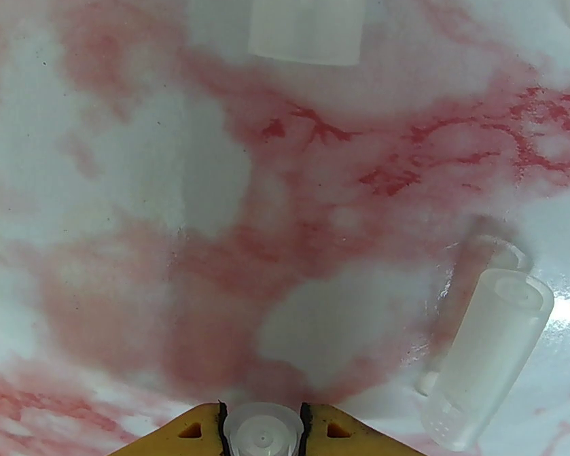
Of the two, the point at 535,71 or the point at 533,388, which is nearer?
the point at 535,71

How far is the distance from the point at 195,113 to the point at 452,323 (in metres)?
0.061

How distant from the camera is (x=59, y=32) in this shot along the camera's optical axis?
0.067 metres

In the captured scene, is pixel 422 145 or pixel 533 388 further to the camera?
pixel 533 388

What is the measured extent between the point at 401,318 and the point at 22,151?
3.13 inches

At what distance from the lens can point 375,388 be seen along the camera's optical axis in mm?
93

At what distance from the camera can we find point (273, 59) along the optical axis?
6.7cm

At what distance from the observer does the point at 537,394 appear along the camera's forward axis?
0.091 m

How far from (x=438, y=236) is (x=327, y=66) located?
0.112 ft

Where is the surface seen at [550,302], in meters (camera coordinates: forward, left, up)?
(0.079, -0.053, -0.016)

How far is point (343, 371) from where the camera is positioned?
91mm

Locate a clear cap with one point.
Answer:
(261, 454)

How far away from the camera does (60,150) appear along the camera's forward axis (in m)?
0.077

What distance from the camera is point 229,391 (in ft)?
0.318

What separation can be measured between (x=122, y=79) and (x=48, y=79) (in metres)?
0.015

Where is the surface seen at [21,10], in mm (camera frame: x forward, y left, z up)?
(65, 47, 39)

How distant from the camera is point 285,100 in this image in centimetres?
6.9
